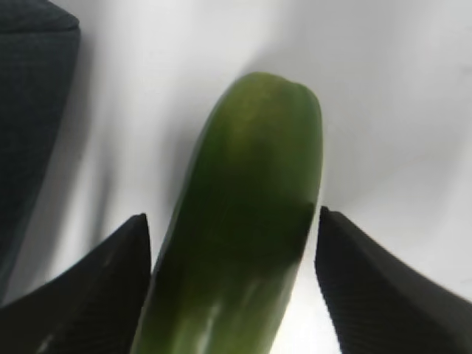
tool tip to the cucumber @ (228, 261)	20 mm
